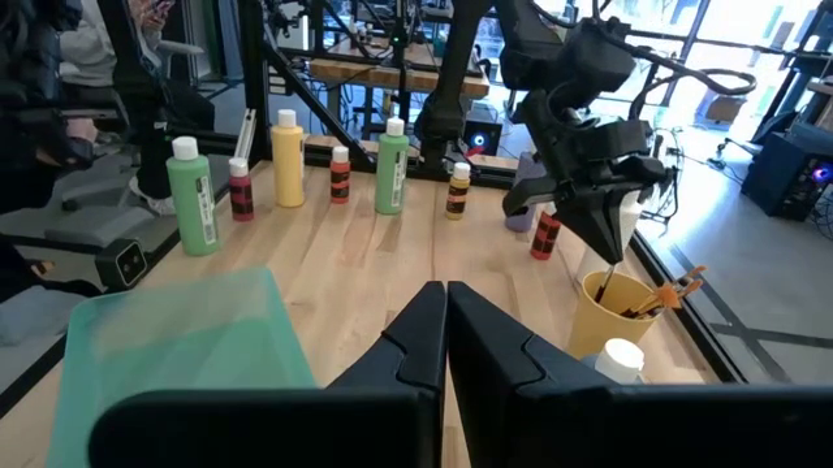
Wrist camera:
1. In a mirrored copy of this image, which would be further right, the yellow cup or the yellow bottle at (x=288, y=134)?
the yellow bottle
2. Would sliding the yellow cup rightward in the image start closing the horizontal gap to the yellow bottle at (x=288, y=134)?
no
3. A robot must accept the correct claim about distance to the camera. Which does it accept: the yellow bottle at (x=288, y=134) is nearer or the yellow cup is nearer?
the yellow cup is nearer
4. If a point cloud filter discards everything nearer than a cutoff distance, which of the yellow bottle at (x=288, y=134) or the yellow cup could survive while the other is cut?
the yellow bottle
